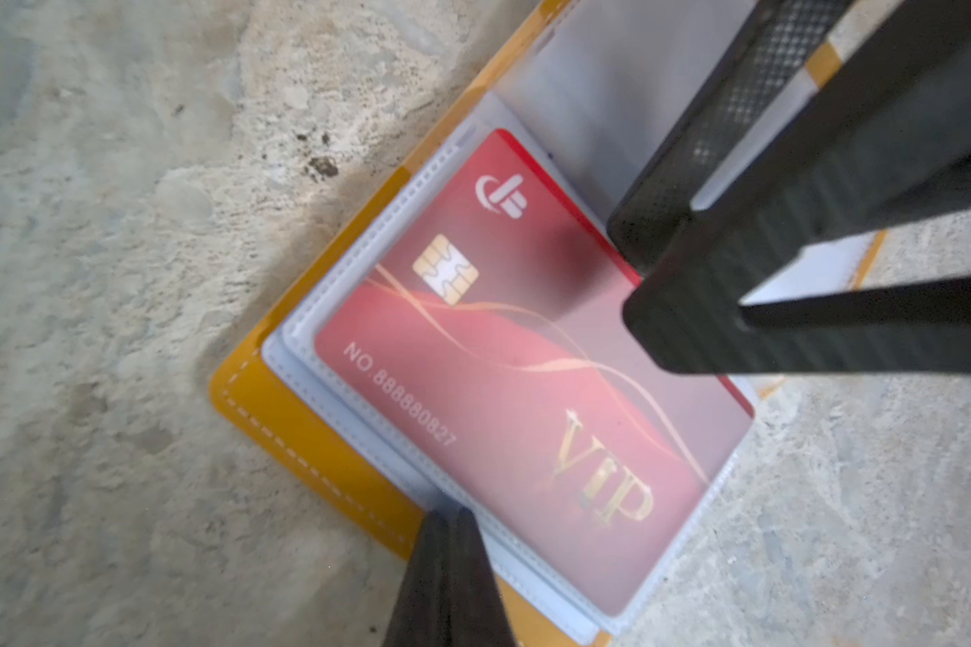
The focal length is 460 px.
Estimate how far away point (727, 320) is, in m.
0.067
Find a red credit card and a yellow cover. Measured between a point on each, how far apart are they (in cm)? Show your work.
Red credit card: at (481, 341), depth ≈ 9.0 cm
Yellow cover: at (253, 398), depth ≈ 8.8 cm
Difference in the image plane ≈ 4.5 cm
Depth difference = 9.0 - 8.8 = 0.2 cm
Total distance = sqrt(difference in the image plane^2 + depth difference^2) = sqrt(4.5^2 + 0.2^2) = 4.5 cm
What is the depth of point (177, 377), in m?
0.089
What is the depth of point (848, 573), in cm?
13.2
